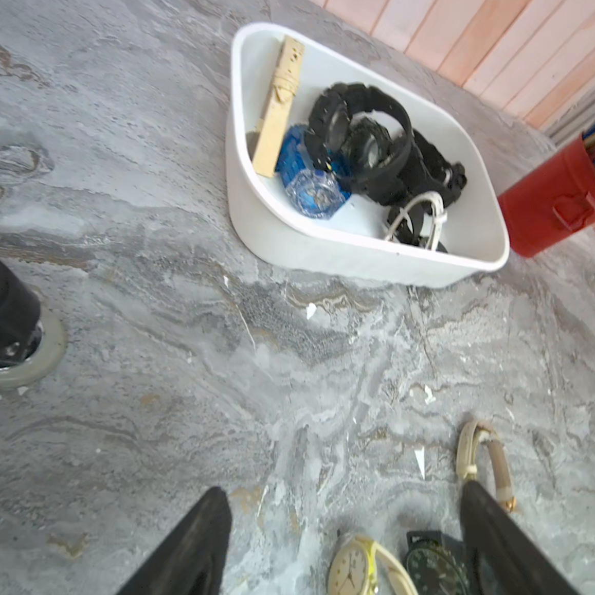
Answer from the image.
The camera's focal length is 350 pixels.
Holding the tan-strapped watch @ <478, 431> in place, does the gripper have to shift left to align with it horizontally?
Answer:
nope
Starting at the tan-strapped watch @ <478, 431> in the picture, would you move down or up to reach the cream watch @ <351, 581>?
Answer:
down
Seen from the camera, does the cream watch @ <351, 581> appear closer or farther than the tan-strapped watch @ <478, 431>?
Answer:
closer
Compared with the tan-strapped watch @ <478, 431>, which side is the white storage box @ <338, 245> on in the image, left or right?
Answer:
left
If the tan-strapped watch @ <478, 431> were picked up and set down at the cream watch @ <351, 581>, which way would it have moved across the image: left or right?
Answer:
left
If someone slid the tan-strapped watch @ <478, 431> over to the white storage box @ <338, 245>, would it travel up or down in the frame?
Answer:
up
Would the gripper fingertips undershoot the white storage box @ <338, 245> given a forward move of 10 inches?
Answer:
nope
